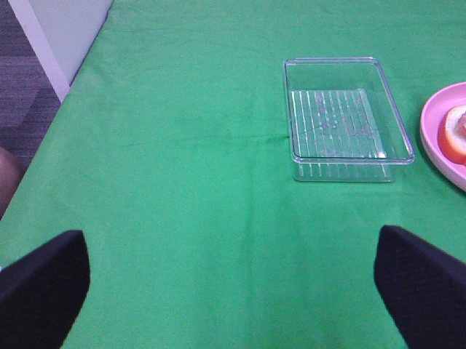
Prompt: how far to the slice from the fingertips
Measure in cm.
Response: 44.0 centimeters, roughly.

